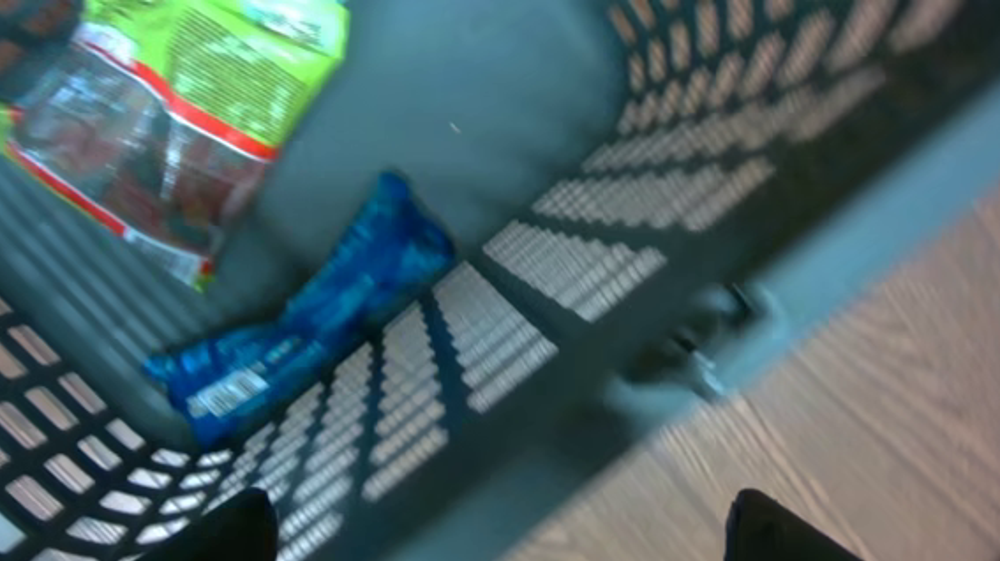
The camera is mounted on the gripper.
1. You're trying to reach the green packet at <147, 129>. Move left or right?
left
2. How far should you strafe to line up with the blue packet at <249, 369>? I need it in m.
0.130 left
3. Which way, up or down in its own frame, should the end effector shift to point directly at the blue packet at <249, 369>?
down
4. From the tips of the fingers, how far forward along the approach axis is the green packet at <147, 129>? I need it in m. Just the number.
0.221
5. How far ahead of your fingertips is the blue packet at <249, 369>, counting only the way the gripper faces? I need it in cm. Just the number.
19.2
